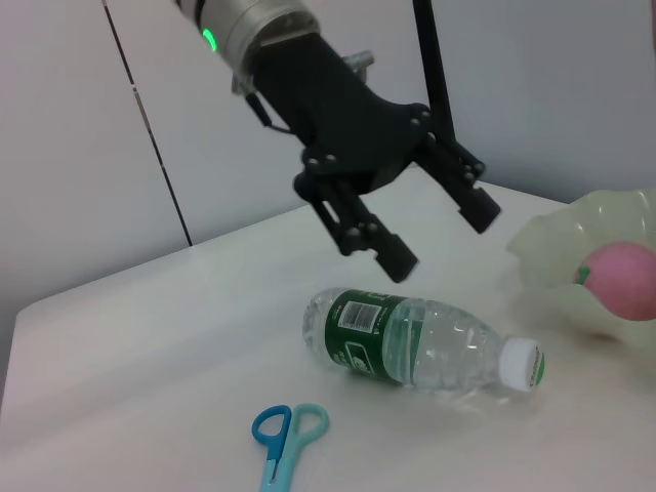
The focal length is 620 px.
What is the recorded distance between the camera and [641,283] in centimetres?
41.2

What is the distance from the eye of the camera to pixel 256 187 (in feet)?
2.842

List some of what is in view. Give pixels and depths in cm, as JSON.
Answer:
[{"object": "bottle", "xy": [414, 343], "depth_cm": 41.1}]

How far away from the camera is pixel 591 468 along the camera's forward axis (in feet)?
1.109

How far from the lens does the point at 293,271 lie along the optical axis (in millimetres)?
684

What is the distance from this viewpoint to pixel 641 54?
0.556m

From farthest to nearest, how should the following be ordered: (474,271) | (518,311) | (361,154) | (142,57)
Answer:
(142,57), (474,271), (518,311), (361,154)

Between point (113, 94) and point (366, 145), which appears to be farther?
point (113, 94)

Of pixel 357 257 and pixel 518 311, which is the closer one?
pixel 518 311

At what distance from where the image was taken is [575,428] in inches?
14.51

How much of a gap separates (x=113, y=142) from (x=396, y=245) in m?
0.555

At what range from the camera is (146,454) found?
44.1cm

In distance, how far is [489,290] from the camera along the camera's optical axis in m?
0.545

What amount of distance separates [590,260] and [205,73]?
1.783 feet

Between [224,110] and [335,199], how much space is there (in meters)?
0.521

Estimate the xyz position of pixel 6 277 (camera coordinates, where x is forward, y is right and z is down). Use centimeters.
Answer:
(77.6, -40.6, 3.7)

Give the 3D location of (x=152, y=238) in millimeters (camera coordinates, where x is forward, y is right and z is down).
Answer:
(834, -245, -12)

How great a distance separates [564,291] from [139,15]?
0.594 meters
